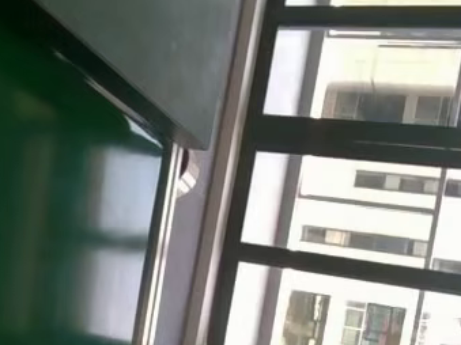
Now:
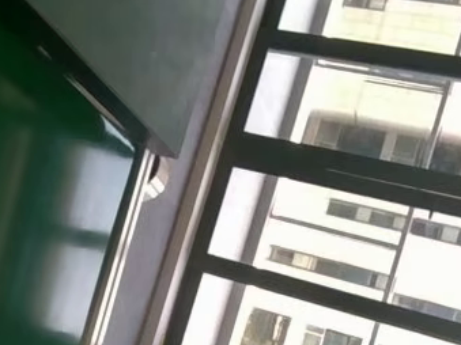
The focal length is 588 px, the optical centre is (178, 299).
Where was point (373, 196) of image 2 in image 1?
[401, 162]
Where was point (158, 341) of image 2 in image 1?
[202, 335]
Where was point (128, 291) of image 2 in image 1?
[164, 288]
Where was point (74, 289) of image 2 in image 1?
[114, 294]
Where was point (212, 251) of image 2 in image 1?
[245, 239]
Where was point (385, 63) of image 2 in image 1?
[398, 24]
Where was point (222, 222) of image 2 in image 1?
[251, 208]
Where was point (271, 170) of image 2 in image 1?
[294, 149]
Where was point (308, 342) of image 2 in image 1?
[350, 319]
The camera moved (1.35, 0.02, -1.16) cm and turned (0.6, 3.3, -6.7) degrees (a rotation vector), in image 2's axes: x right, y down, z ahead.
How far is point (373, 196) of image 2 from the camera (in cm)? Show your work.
In image 1: (401, 162)
Lens distortion: small
Corrected for the turn = (401, 162) rotated by (-0.6, -3.3, 6.7) degrees = (376, 196)
Shift in x = 376 - 373 = 3 px, too small to triangulate
Depth ≈ 271.5 cm
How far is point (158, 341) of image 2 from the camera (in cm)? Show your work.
In image 1: (202, 335)
Lens distortion: small
Corrected for the turn = (202, 335) rotated by (-0.6, -3.3, 6.7) degrees = (163, 342)
Shift in x = 163 - 158 = 5 px, too small to triangulate
Depth ≈ 276.2 cm
